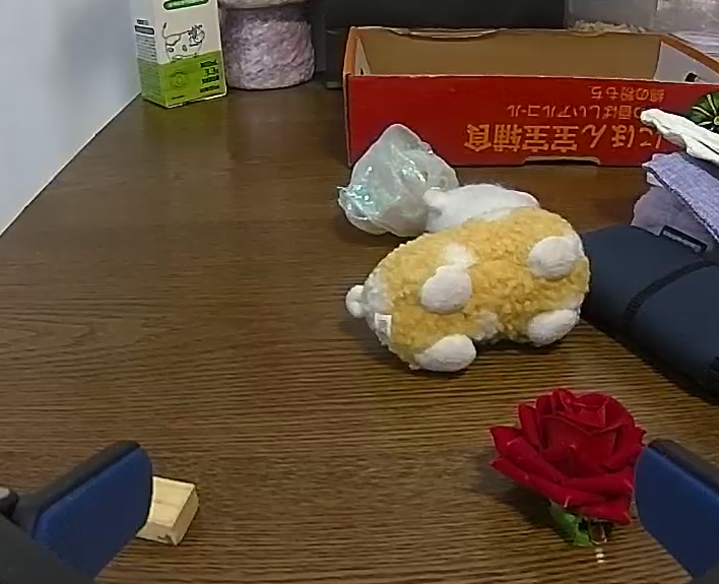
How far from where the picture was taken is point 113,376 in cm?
34.1

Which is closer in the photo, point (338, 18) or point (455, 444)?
point (455, 444)

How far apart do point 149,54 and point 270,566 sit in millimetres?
627

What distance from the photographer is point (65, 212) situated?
0.520 meters

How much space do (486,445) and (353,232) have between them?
8.16 inches

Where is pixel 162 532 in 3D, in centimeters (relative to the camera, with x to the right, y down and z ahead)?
(-6.8, 8.3, 24.7)

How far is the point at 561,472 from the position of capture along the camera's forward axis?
242 mm

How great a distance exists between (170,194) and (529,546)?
38.8 centimetres

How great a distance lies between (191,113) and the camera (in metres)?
0.731

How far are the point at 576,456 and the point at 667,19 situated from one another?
0.730 meters

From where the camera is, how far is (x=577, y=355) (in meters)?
0.342

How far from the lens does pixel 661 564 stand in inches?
9.11

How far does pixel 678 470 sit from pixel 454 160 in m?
0.459

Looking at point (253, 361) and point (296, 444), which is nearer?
point (296, 444)

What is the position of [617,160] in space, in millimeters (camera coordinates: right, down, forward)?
(199, -100, 555)

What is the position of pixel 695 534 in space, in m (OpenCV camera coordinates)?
(0.054, 0.040, 0.111)

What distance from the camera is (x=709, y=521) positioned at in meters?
0.106

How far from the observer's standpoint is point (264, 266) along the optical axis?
43.4cm

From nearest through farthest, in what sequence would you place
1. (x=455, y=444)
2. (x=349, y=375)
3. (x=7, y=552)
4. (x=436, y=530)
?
(x=7, y=552) → (x=436, y=530) → (x=455, y=444) → (x=349, y=375)

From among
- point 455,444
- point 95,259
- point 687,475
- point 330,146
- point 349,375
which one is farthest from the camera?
point 330,146

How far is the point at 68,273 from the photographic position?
0.432 meters

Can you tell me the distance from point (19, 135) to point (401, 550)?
2.936 ft

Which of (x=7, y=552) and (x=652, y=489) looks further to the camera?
(x=652, y=489)
